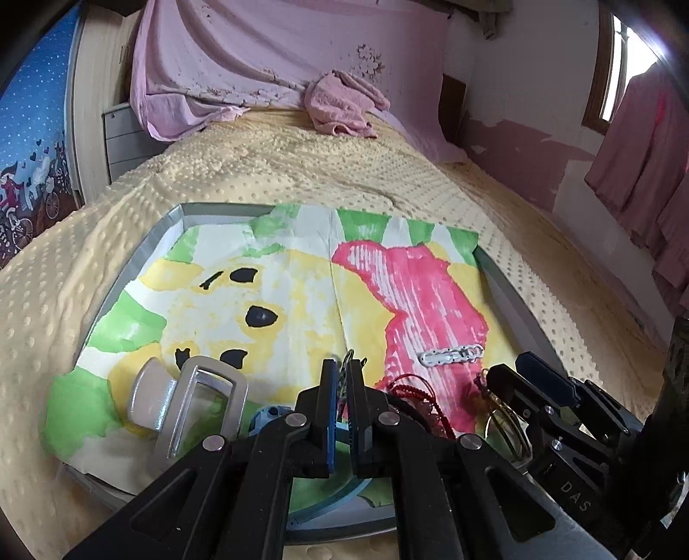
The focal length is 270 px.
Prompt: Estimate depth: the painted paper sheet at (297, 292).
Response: ~20.9 centimeters.

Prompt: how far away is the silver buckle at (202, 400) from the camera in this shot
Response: ~13.0 centimeters.

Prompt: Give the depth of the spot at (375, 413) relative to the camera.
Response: ~8.2 centimeters.

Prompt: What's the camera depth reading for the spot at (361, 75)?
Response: ~101.7 centimeters.

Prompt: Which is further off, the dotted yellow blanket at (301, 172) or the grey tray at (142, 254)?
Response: The dotted yellow blanket.

